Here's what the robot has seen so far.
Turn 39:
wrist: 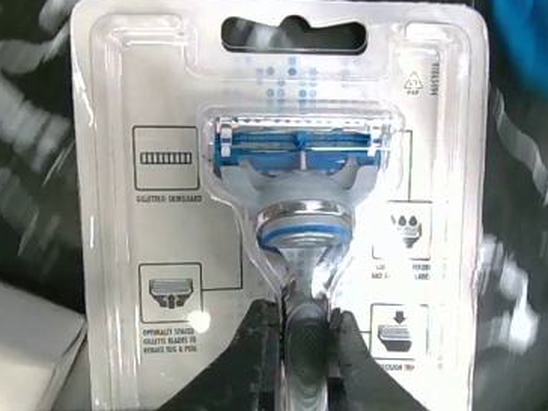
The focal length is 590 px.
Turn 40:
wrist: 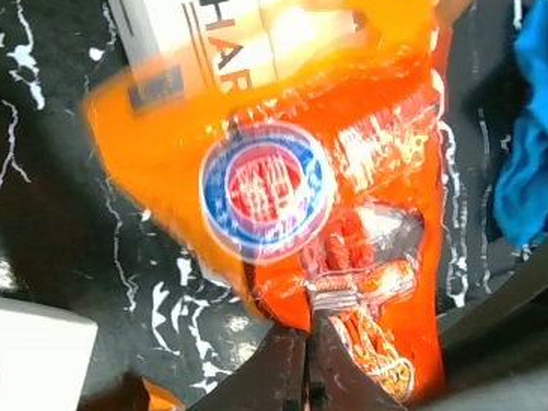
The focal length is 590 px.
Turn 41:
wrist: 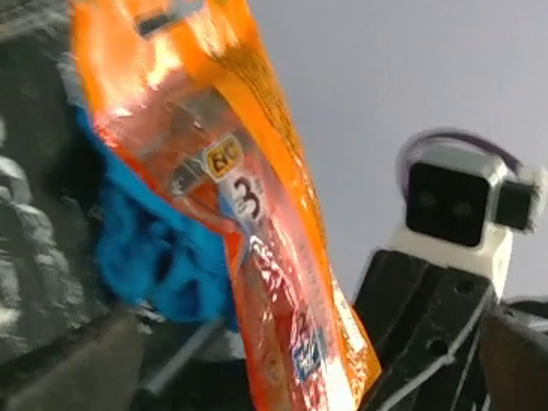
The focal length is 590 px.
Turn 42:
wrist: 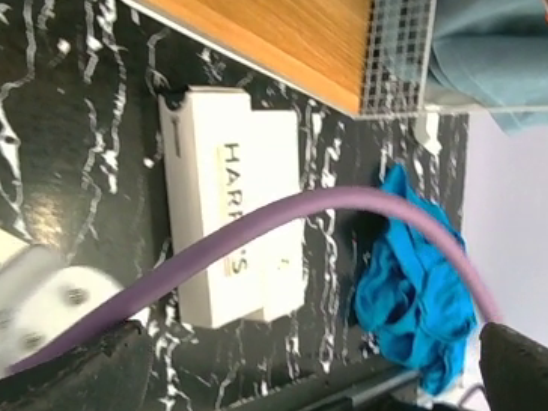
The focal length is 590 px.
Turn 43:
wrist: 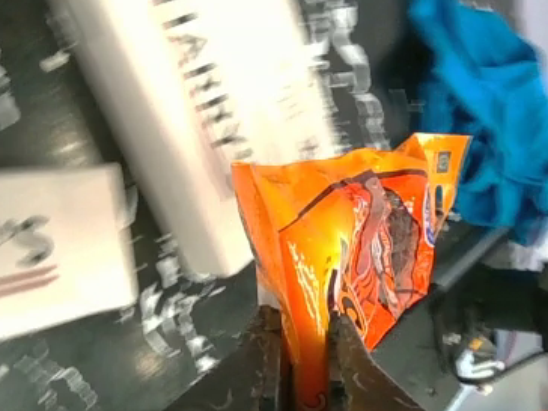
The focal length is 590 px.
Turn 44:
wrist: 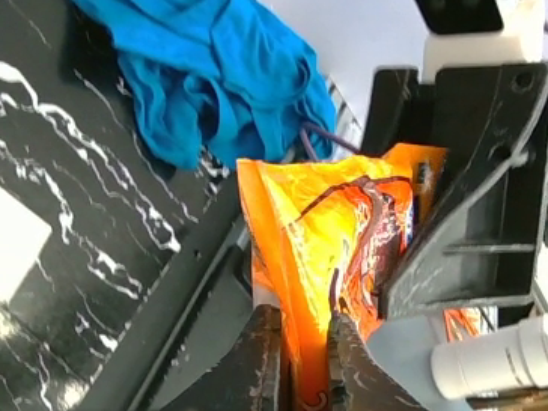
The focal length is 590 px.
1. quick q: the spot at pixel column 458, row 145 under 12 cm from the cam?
No.
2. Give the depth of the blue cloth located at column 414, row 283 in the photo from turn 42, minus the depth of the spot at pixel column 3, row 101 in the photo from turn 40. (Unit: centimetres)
42.3 cm.
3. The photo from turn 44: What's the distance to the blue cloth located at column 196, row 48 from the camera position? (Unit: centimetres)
52.4 cm.
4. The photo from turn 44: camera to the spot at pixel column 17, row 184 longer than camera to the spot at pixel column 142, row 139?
No.
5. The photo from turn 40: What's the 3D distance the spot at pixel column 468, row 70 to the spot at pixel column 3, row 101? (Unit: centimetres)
31.9 cm.
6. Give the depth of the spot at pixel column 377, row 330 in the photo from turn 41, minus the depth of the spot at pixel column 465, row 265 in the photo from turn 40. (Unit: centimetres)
-20.5 cm.
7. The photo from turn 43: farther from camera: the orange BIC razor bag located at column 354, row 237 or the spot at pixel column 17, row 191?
The spot at pixel column 17, row 191.
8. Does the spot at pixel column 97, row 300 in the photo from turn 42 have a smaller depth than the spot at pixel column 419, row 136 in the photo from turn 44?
Yes.
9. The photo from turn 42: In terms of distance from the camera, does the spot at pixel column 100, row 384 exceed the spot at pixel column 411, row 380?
No.
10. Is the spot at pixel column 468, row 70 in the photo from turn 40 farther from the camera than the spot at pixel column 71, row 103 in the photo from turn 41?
No.
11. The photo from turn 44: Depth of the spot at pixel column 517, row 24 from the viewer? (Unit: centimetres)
26.0 cm.
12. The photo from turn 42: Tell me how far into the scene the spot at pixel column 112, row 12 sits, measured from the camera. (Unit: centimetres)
38.4 cm.
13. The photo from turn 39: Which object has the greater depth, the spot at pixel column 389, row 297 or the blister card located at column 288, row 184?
The spot at pixel column 389, row 297.
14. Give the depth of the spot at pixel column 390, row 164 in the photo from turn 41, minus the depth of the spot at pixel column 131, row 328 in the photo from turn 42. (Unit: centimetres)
66.5 cm.
